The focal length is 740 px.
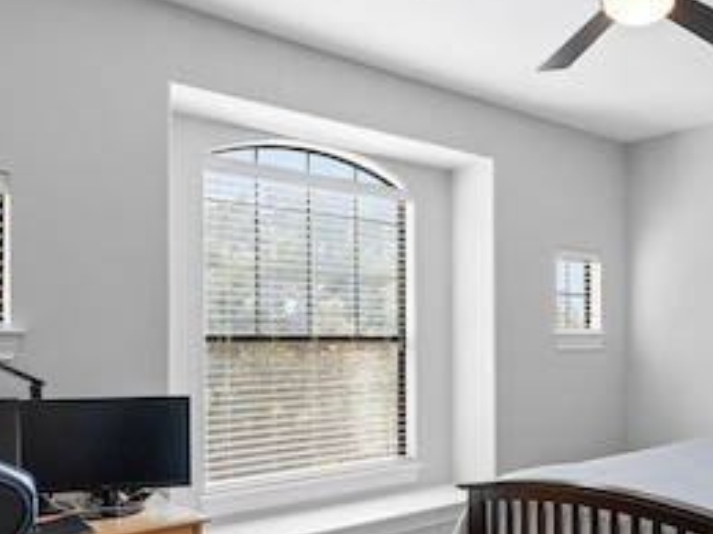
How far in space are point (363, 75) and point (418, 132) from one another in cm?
40

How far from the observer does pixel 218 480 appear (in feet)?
12.3

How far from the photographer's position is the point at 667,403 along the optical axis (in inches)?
176

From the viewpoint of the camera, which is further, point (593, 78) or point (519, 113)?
point (519, 113)

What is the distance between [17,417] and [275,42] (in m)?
1.94

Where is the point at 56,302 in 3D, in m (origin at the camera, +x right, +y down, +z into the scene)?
(-1.04, 0.15, 3.05)

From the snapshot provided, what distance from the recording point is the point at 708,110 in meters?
4.15

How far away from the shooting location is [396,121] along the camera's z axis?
3.97 meters

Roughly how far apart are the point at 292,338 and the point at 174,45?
146 centimetres

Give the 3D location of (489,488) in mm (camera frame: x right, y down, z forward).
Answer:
(528, 876, 2800)

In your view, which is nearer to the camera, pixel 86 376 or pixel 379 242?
pixel 86 376

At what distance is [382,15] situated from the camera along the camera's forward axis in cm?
330

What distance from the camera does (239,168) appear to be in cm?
395

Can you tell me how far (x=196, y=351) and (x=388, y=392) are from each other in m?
1.13

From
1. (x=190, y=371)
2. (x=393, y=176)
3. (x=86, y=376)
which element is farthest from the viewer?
(x=393, y=176)

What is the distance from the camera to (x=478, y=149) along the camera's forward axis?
4253mm

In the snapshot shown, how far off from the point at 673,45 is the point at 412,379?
7.55 feet

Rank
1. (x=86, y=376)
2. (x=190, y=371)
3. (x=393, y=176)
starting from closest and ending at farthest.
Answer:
(x=86, y=376) → (x=190, y=371) → (x=393, y=176)

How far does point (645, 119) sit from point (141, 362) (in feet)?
10.3

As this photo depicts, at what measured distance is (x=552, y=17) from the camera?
10.3 feet

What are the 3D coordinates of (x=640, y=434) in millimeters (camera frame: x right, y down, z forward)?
(1933, 1138, 4663)

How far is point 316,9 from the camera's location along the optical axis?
131 inches

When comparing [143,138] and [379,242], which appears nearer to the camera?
[143,138]
